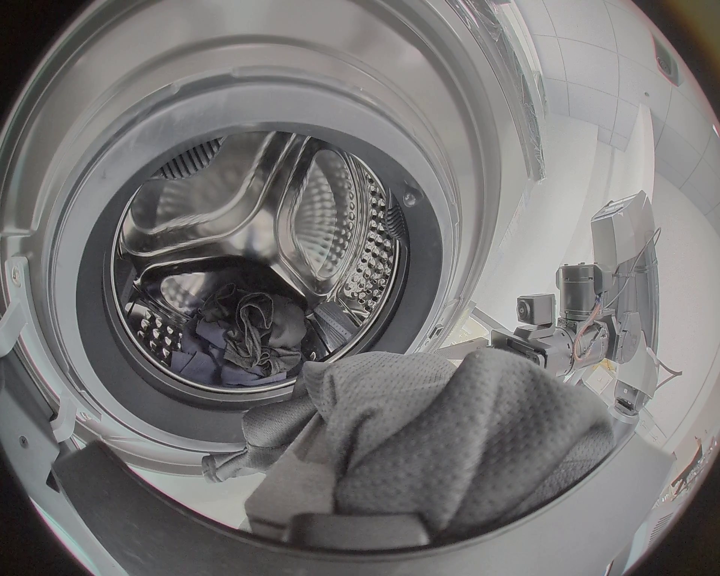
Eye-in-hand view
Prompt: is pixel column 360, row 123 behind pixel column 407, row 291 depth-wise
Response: No

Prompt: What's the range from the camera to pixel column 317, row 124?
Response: 2.4 inches

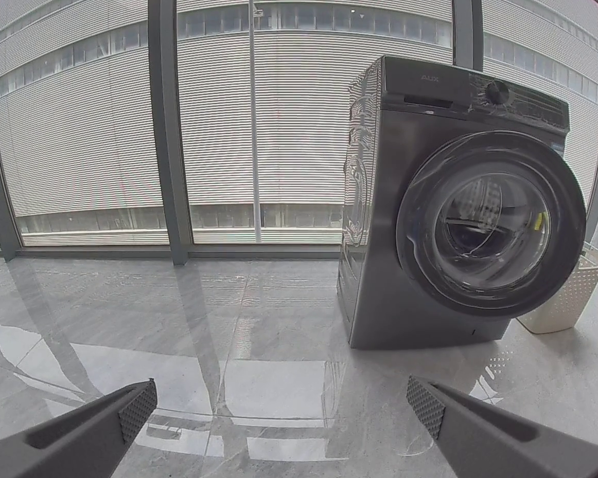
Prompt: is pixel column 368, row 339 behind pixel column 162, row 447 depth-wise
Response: Yes

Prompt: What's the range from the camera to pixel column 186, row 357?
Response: 30.3 inches

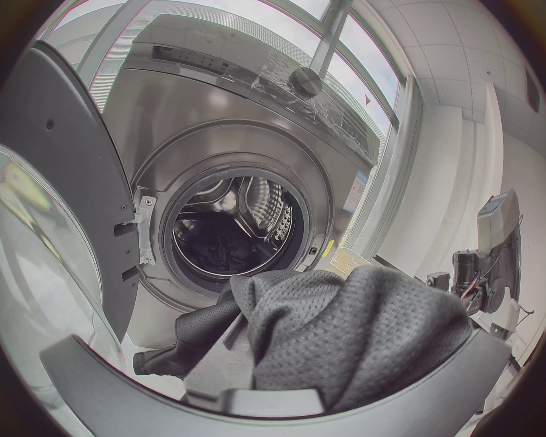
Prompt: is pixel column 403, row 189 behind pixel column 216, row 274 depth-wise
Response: Yes

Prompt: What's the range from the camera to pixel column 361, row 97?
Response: 43.9 inches

